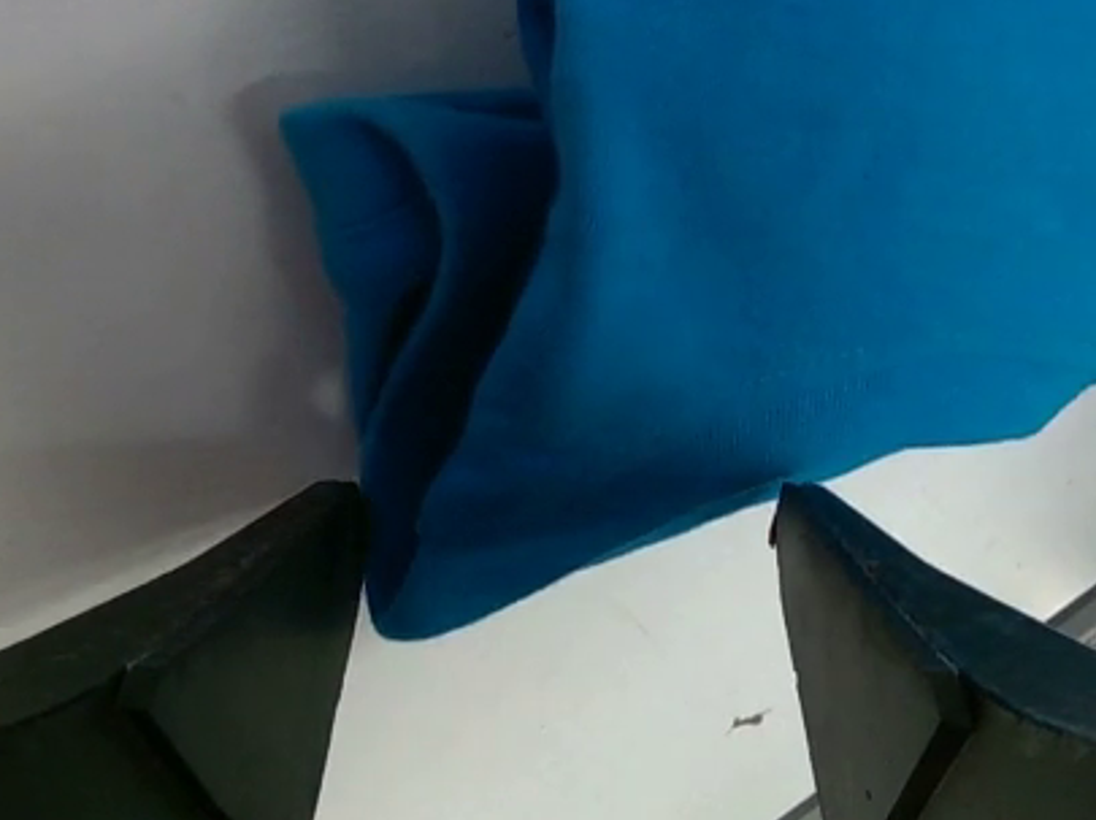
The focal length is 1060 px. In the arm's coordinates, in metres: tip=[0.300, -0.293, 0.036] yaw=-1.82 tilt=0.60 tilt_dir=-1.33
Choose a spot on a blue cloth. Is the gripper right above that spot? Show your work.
Blue cloth: at (870, 158)
Going straight down, the gripper lands at: (569, 498)
Error right in the picture ≈ 0.034 m
Error up in the picture ≈ 0.048 m
Picture right, in the arm's axes = (cos(yaw), sin(yaw)) = (cos(-1.82), sin(-1.82)) = (-0.247, -0.969)
Picture up, in the arm's axes = (-sin(yaw), cos(yaw)) = (0.969, -0.247)
Move = error right * picture right + error up * picture up = 0.034 * (-0.247, -0.969) + 0.048 * (0.969, -0.247) = (0.038, -0.045) m
New position = tip + move = (0.300, -0.293) + (0.038, -0.045) = (0.338, -0.338) m
Distance to move = sqrt(0.038^2 + (-0.045)^2) = 0.059 m
Lined up (within 0.02 m)? 0.059 >= 0.02, so no
